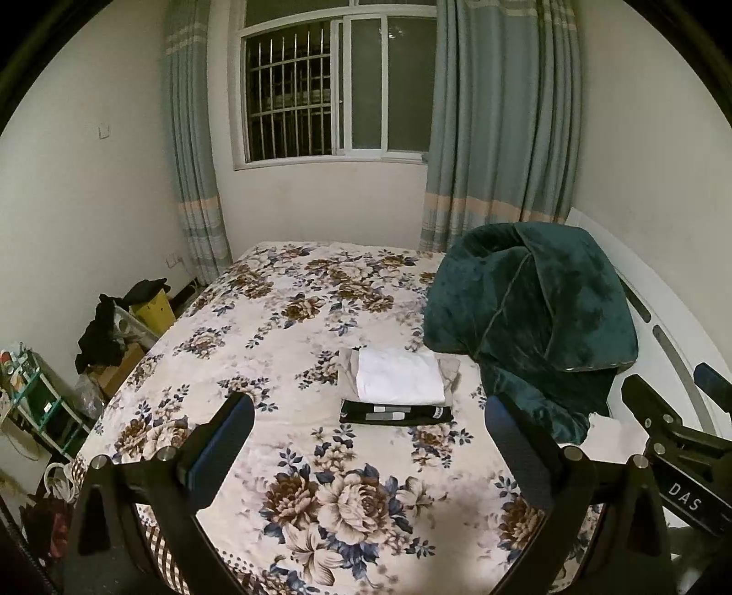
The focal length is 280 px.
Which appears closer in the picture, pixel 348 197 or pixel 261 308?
pixel 261 308

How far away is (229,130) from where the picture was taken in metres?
1.574

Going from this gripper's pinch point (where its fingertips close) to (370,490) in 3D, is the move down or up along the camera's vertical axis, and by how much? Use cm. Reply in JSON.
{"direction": "down", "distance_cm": 37.6}

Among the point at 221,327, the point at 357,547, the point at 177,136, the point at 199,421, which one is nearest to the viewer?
the point at 357,547

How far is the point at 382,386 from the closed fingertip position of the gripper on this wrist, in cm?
59.3

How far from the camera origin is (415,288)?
124.9 centimetres

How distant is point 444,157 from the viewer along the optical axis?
1.536 meters

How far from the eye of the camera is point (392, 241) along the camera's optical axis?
202.6cm

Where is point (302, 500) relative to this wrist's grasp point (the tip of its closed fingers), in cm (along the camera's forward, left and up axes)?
(40.2, 16.4, -39.2)

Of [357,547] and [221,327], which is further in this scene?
[221,327]

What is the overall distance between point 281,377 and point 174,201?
2073 mm

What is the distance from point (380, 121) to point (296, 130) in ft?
2.125

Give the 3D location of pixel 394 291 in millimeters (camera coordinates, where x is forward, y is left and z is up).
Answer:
(1222, -92, 101)

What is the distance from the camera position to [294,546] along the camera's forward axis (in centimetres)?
44.1

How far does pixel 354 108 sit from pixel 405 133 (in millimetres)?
409

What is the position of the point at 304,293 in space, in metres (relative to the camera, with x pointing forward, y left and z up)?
(1.200, 0.302, 0.093)

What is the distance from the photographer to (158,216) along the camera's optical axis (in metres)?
1.680

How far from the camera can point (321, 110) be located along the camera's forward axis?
1.634 m

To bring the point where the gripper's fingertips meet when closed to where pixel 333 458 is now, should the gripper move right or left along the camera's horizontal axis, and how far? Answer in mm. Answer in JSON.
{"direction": "left", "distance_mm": 98}

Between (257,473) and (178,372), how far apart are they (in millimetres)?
491

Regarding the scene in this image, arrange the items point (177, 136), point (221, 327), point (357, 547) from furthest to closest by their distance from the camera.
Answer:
point (177, 136), point (221, 327), point (357, 547)

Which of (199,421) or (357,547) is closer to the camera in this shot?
(357,547)

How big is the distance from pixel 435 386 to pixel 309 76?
2182 millimetres

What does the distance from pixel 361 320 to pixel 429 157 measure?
1227 millimetres

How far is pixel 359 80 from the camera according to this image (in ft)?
4.786

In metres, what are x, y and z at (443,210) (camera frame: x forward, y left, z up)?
(1.725, -0.457, 0.684)

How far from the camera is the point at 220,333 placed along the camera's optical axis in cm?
97.1
